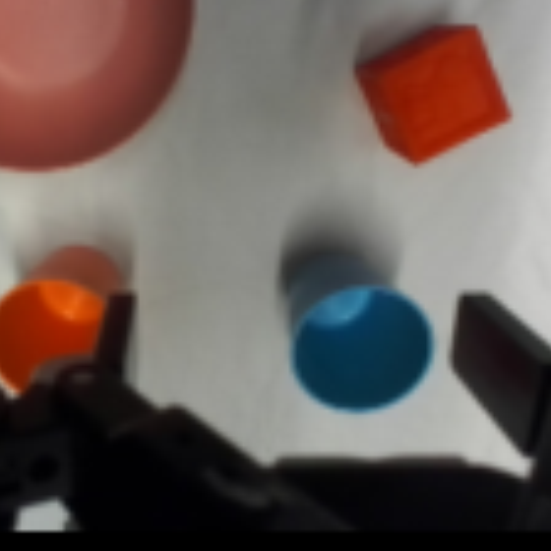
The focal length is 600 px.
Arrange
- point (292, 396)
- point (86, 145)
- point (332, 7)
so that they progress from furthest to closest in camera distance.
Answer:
point (292, 396) > point (332, 7) > point (86, 145)

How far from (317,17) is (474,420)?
313 millimetres

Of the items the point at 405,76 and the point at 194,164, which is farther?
the point at 194,164

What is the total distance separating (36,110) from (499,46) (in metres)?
0.286

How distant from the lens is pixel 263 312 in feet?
1.392

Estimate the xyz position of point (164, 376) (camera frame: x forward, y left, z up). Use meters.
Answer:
(0.435, 0.082, -0.074)

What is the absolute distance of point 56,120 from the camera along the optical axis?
1.112 ft

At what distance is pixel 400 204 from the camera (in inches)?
15.98

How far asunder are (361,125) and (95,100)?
167 mm

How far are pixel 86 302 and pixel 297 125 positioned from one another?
184 mm

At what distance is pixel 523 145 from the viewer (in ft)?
1.315

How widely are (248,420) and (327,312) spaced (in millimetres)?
104

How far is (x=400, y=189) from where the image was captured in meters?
0.402

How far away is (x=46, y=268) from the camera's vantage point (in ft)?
1.104

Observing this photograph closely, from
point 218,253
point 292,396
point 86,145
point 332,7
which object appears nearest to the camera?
point 86,145

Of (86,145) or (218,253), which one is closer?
(86,145)

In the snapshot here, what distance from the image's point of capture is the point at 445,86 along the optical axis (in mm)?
332

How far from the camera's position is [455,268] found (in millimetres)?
428

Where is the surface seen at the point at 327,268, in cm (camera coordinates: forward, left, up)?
(38.8, -3.2, 0.5)

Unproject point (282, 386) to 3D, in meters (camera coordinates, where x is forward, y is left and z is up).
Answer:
(0.448, -0.004, -0.081)

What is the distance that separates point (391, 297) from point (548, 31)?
0.187 metres

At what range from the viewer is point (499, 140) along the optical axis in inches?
15.65

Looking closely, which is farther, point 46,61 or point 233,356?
point 233,356
